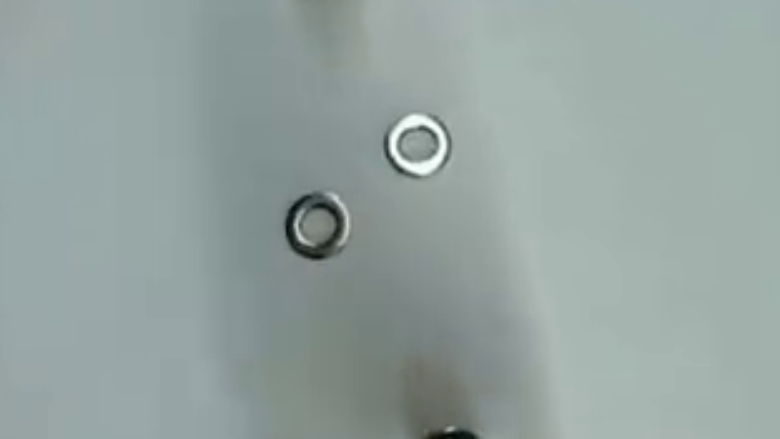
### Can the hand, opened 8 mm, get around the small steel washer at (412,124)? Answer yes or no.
no

